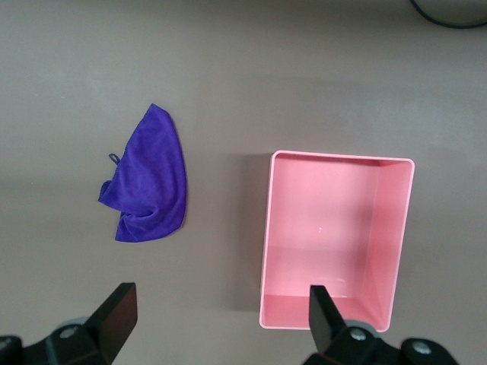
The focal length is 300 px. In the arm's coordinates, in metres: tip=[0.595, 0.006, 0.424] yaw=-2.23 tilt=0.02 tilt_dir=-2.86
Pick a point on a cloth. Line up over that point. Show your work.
Cloth: pixel (149, 186)
Where the gripper would land: (233, 185)
Offset right in the picture ≈ -0.162 m
Offset up in the picture ≈ 0.005 m
Picture right, in the arm's axes = (cos(yaw), sin(yaw)) = (cos(-2.23), sin(-2.23)) = (-0.612, -0.790)
Picture up, in the arm's axes = (-sin(yaw), cos(yaw)) = (0.790, -0.612)
Move = offset right · picture right + offset up · picture up = -0.162 · (-0.612, -0.790) + 0.005 · (0.790, -0.612) = (0.103, 0.125) m
Target = tip + move = (0.595, 0.006) + (0.103, 0.125) = (0.698, 0.131) m
Length of the move = √(0.103² + 0.125²) = 0.162 m
Lined up already (within 0.02 m)? 0.162 ≥ 0.02, so no
